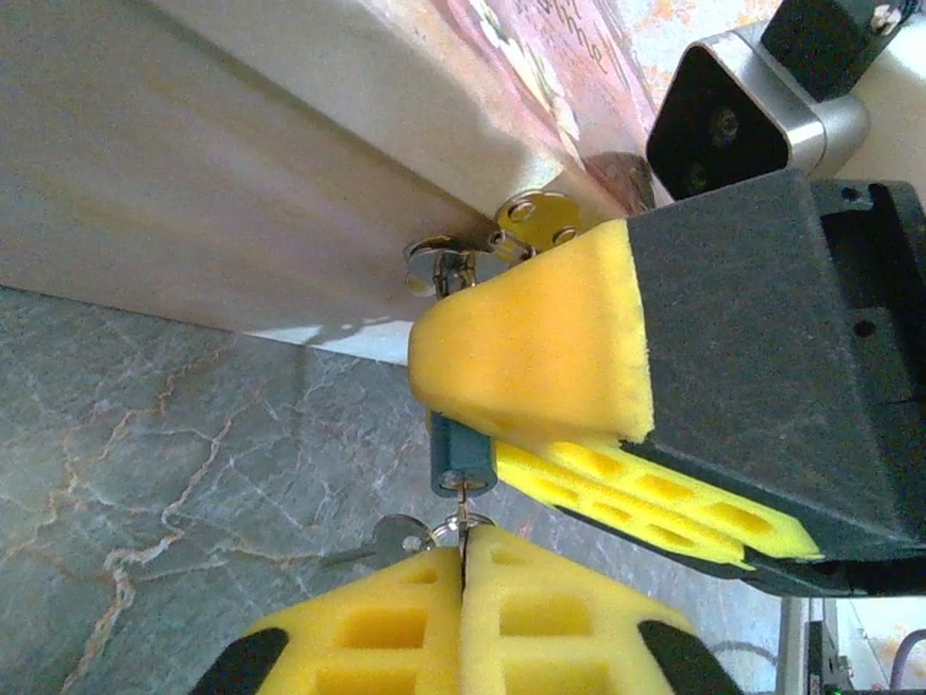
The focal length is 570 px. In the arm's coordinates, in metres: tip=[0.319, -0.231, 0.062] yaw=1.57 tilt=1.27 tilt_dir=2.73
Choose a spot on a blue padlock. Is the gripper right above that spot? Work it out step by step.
Blue padlock: at (463, 456)
Going straight down, the gripper lands at: (463, 559)
Error right in the image ≈ -0.008 m
Error up in the image ≈ 0.013 m
Image right, in the arm's axes = (cos(yaw), sin(yaw)) = (cos(1.57), sin(1.57)) = (0.001, 1.000)
Image up, in the arm's axes = (-sin(yaw), cos(yaw)) = (-1.000, 0.001)
Move = error right × image right + error up × image up = -0.008 × (0.001, 1.000) + 0.013 × (-1.000, 0.001) = (-0.013, -0.008) m
Target = tip + move = (0.319, -0.231) + (-0.013, -0.008) = (0.306, -0.239) m
Distance to move = √((-0.013)² + (-0.008)²) = 0.015 m
Lined up (within 0.02 m)? 0.015 < 0.02, so yes
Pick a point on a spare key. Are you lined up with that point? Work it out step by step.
Spare key: at (379, 545)
Going straight down, the gripper lands at: (463, 559)
Error right in the image ≈ 0.027 m (measured in the arm's xy plane; from this camera angle, the point appears left of the landing spot)
Error up in the image ≈ 0.017 m
Image right, in the arm's axes = (cos(yaw), sin(yaw)) = (cos(1.57), sin(1.57)) = (0.001, 1.000)
Image up, in the arm's axes = (-sin(yaw), cos(yaw)) = (-1.000, 0.001)
Move = error right × image right + error up × image up = 0.027 × (0.001, 1.000) + 0.017 × (-1.000, 0.001) = (-0.017, 0.027) m
Target = tip + move = (0.319, -0.231) + (-0.017, 0.027) = (0.302, -0.204) m
Distance to move = √((-0.017)² + 0.027²) = 0.032 m
Lined up (within 0.02 m)? 0.032 ≥ 0.02, so no
